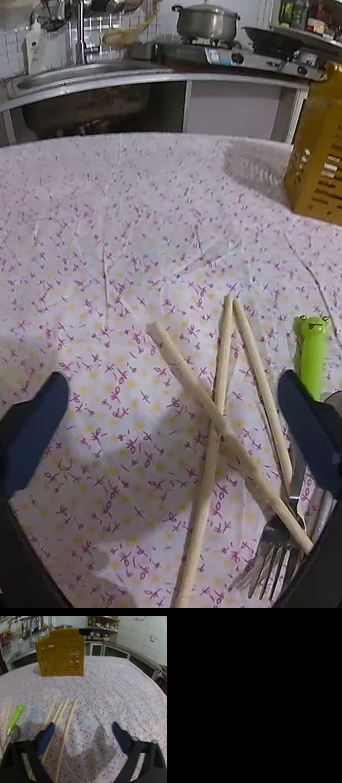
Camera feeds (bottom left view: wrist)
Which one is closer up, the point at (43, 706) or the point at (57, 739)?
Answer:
The point at (57, 739).
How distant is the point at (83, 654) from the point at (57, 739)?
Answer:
22.0 centimetres.
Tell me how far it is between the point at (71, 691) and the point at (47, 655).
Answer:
13.7 centimetres.
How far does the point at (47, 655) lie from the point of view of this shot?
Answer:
19.6 centimetres.
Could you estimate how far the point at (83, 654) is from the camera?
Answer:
20.2 centimetres.
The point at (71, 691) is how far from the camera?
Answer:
20.2 centimetres.
